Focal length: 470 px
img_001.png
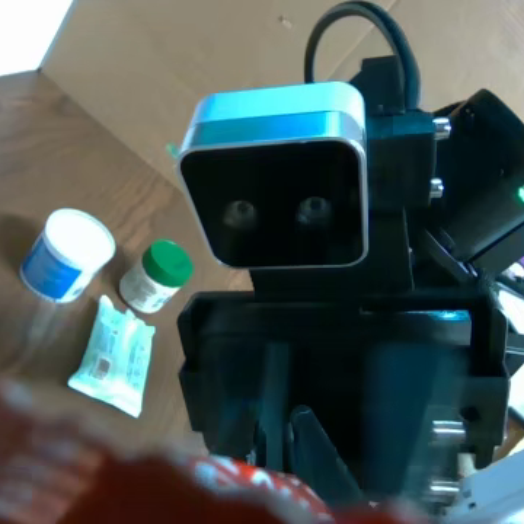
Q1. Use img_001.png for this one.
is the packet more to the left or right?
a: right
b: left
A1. b: left

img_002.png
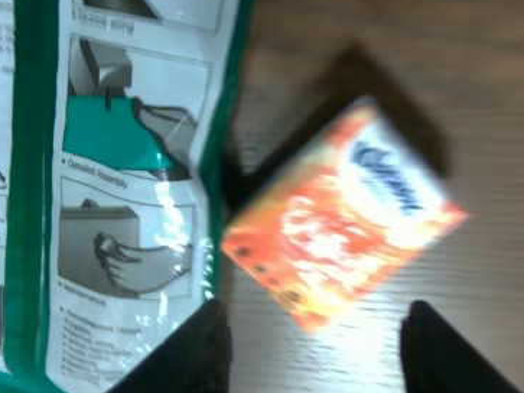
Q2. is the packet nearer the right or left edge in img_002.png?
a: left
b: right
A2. b: right

